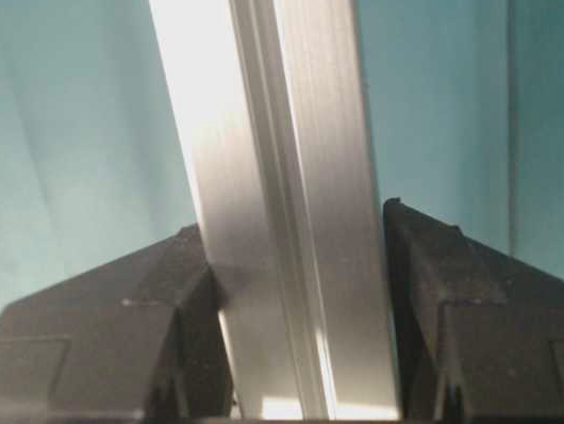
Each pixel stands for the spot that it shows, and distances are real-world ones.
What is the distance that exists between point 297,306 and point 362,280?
0.043 feet

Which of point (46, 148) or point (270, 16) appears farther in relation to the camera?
point (46, 148)

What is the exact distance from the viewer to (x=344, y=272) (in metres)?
0.12

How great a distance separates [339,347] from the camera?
0.12 m

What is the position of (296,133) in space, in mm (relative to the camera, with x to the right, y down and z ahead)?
(2, -13, 111)

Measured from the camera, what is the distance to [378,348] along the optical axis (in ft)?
0.40

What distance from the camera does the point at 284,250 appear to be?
0.388 feet

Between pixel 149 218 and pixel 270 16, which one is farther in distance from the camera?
pixel 149 218

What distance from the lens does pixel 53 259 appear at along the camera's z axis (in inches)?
19.02

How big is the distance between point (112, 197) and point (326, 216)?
14.56 inches

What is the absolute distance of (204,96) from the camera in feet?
0.36

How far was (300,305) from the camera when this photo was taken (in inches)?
4.82

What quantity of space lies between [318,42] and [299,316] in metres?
0.05

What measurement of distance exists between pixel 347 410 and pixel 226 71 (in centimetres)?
6.4

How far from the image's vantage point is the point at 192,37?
0.11 meters

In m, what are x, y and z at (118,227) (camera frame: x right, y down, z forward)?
(-0.111, 0.010, 0.472)

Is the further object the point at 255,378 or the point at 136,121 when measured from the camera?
the point at 136,121

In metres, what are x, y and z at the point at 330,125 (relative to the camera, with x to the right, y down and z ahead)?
(0.008, -0.014, 0.109)

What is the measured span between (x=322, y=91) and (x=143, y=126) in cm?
35.2

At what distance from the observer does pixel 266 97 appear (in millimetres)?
110

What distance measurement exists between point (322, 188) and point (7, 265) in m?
0.42
